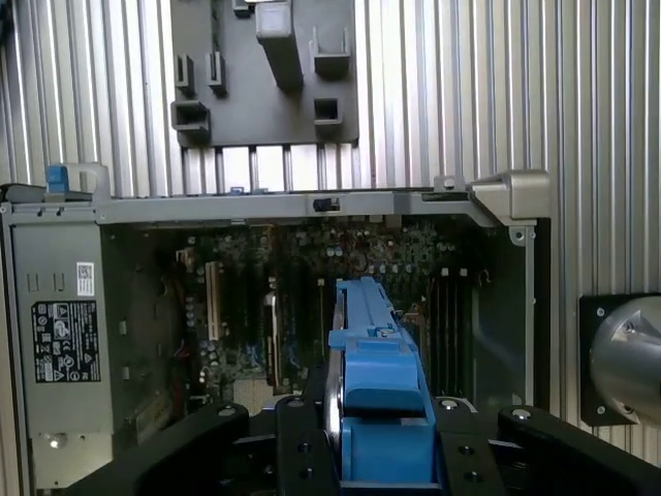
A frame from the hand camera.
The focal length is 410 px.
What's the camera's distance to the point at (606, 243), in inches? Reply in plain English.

Seen from the camera, the point at (606, 243) lies at a depth of 18.8 inches.

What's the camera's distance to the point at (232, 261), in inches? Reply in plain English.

The distance between the lens and the point at (232, 261) is 18.1 inches.

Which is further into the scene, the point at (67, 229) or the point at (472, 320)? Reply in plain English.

Of the point at (67, 229) and the point at (472, 320), the more distant from the viewpoint is the point at (472, 320).

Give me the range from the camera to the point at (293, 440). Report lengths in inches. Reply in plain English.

The z-distance from the camera to the point at (293, 440) is 3.6 inches.

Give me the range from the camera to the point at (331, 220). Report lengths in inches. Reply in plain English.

The range from the camera to the point at (331, 220) is 17.9 inches.

